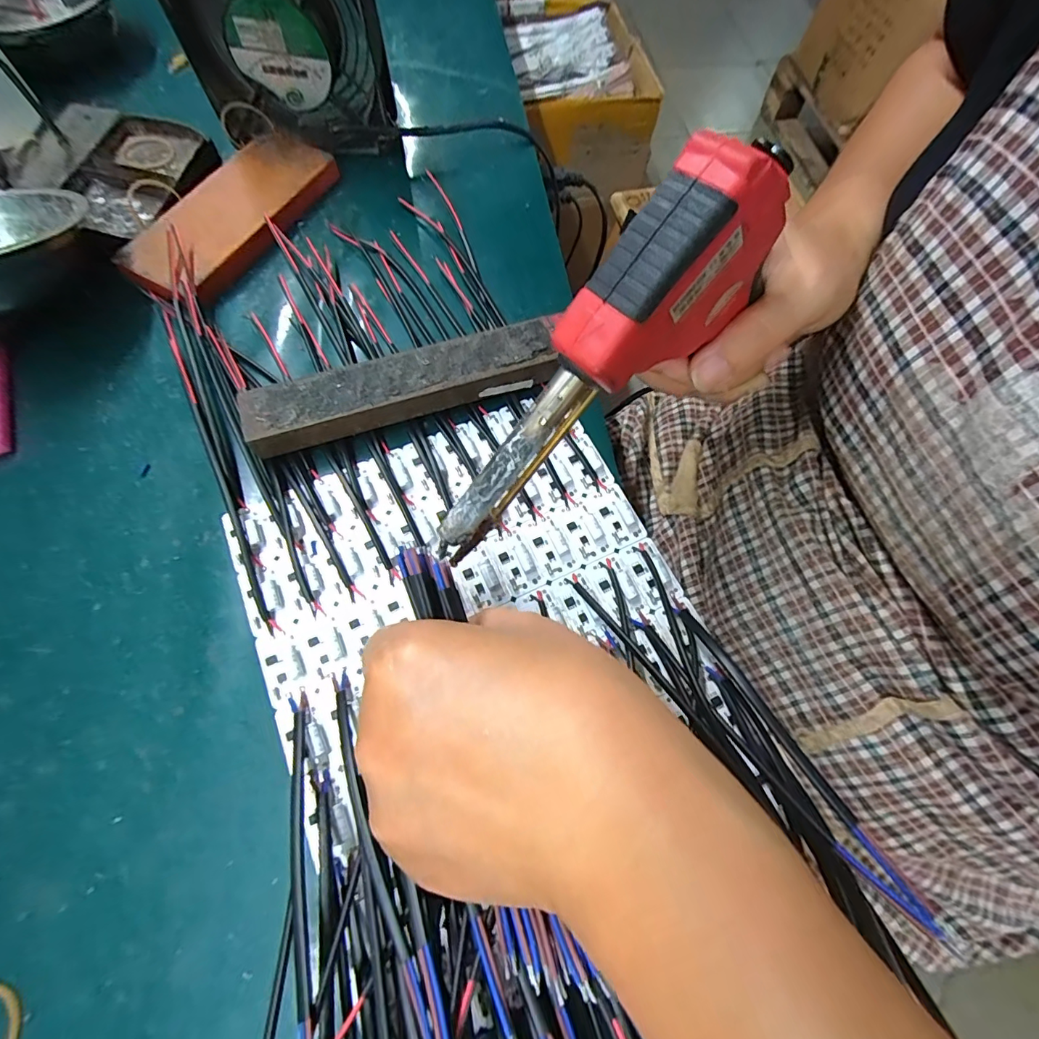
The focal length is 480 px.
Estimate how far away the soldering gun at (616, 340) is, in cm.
18.6
